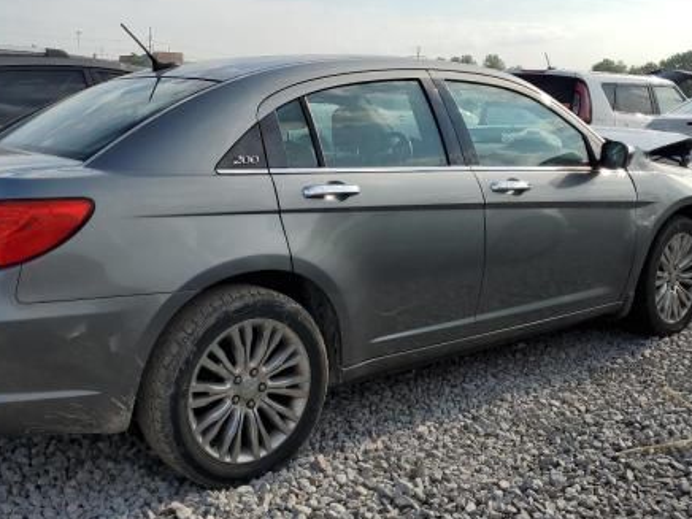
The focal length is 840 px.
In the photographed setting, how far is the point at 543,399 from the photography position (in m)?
4.10

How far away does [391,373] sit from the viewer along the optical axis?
401cm

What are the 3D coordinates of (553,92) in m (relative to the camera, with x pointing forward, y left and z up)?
(9.77, -2.36, 1.91)

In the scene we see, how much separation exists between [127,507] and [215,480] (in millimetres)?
324

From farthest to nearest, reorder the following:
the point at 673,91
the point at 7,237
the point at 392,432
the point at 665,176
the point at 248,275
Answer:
the point at 673,91 > the point at 665,176 > the point at 392,432 > the point at 248,275 > the point at 7,237

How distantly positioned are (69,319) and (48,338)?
87mm

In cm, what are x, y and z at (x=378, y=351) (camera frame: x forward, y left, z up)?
(353, -13, -39)

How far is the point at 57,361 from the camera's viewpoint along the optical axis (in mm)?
2635

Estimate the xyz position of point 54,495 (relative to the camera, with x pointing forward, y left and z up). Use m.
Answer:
(3.00, 1.06, -0.86)

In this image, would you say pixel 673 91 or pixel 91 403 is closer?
pixel 91 403

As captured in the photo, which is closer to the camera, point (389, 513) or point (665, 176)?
point (389, 513)

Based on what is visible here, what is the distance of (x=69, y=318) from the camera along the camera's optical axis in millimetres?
2622

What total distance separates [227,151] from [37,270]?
0.84 m

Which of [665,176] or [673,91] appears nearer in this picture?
[665,176]

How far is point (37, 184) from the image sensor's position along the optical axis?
2.61m

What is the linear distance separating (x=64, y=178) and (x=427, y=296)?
164cm

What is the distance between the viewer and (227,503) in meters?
2.99

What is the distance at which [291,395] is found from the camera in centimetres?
322

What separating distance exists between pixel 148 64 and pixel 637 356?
3087 mm

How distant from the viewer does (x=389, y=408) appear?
3.92 metres

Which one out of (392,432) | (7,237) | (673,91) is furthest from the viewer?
(673,91)

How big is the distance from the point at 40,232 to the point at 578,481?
2.19 m

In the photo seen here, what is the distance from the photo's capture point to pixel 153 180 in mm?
2831
